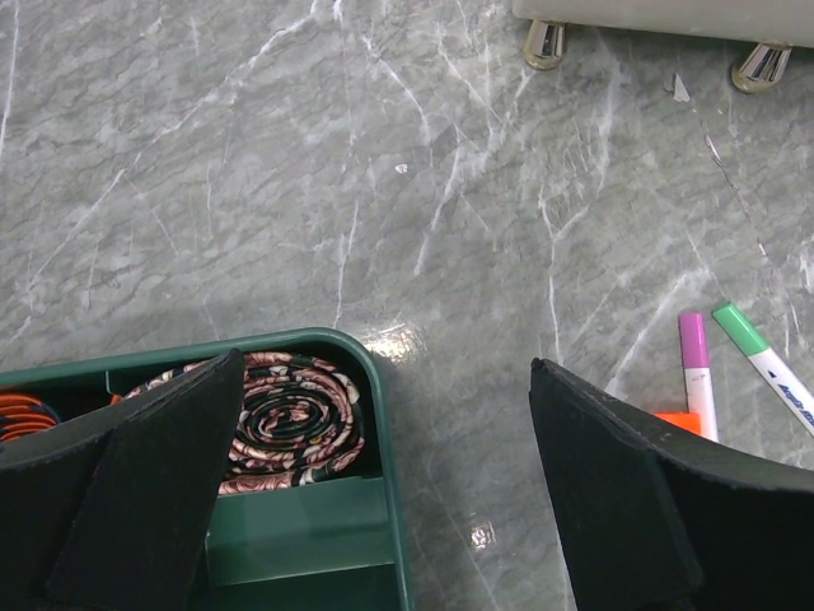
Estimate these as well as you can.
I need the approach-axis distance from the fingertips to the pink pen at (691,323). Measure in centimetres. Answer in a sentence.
The approach-axis offset between the TCP and the pink pen at (691,323) is 8.8 centimetres.

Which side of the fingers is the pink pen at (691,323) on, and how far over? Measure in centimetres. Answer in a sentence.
Centering the tool tip on the pink pen at (691,323) calls for a sideways translation of 16.3 centimetres right.

